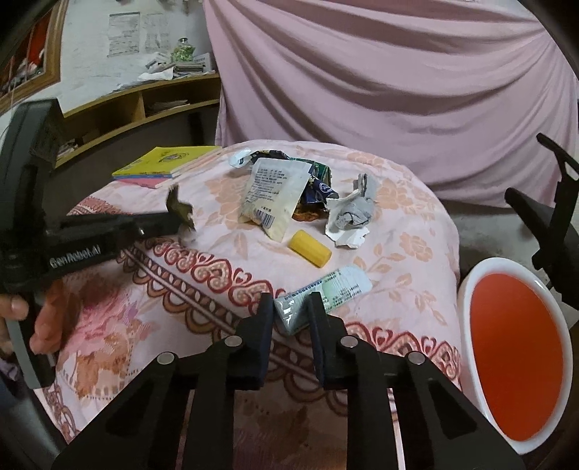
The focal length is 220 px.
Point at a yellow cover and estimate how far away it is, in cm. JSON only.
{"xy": [163, 160], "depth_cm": 34.7}
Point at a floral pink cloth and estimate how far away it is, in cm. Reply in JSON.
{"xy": [163, 296], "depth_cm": 13.7}
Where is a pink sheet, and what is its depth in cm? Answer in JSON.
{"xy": [449, 90], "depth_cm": 53.4}
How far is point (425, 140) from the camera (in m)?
0.71
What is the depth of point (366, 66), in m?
0.63
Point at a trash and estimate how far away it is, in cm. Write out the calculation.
Position in the image: (276, 185)
Edges: (258, 224), (286, 159)
Apparent size = √((286 − 258)² + (224 − 159)²) = 71 px
Actual size ≈ 5.9 cm
Distance from the camera = focal length × actual size ÷ apparent size = 220 × 5.9 ÷ 71 = 18.3 cm
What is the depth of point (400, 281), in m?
0.14
